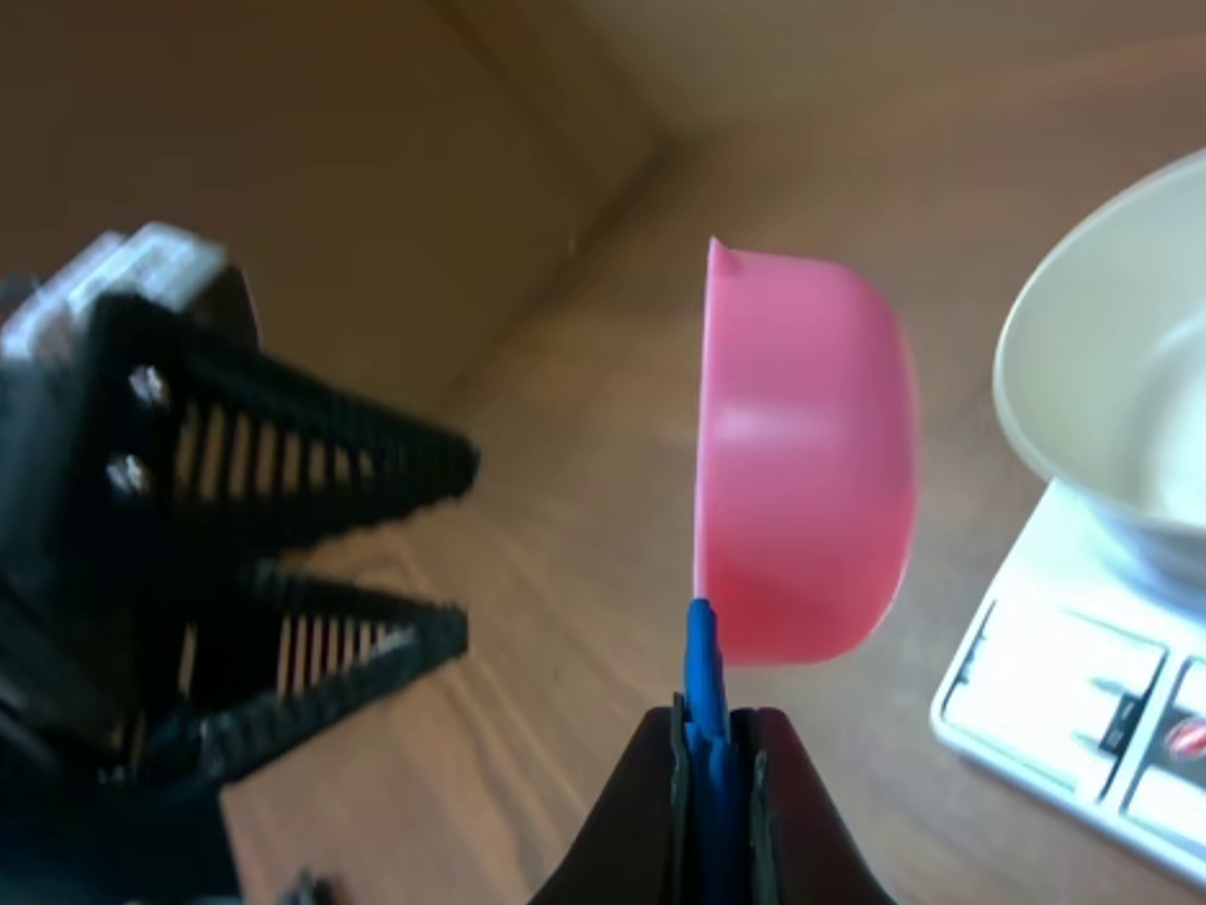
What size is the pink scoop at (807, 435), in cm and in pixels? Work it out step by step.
Physical span ≈ 5.7 cm
Edges: (798, 662), (815, 261)
Span in the image = √((815 - 798)² + (662 - 261)²) = 401 px
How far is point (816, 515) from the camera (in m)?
0.108
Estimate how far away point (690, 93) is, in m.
0.894
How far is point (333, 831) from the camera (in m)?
0.538
